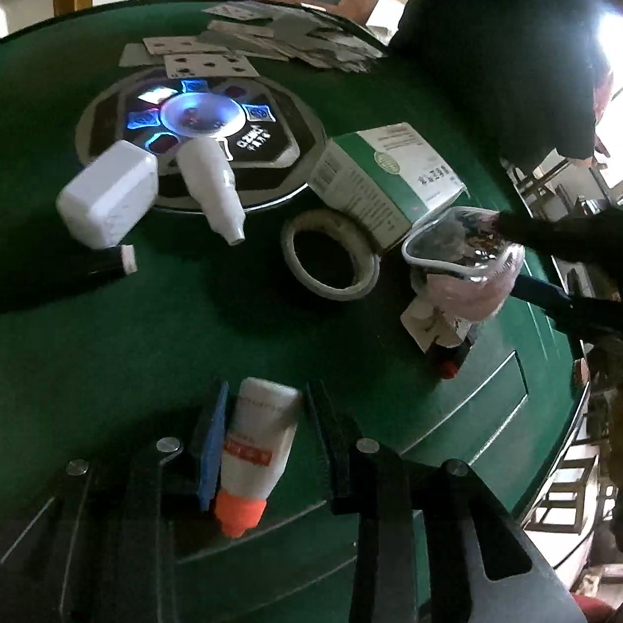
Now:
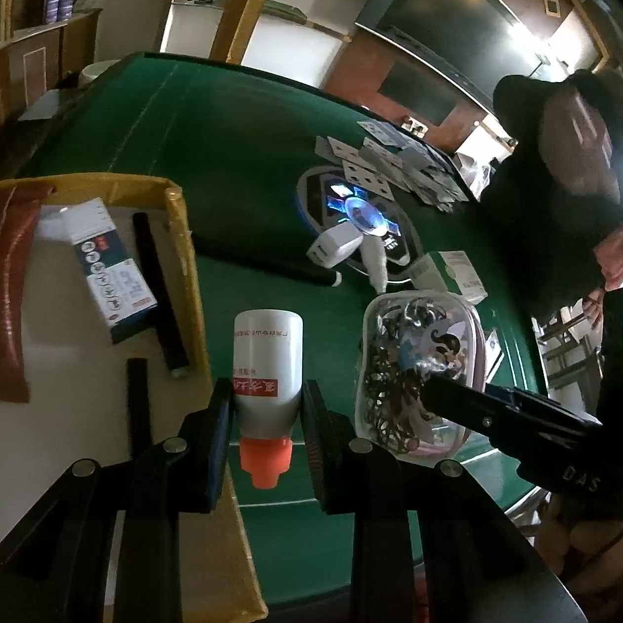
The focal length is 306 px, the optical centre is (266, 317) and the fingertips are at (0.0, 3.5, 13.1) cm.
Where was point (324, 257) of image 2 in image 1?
[83, 235]
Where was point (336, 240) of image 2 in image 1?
[80, 197]
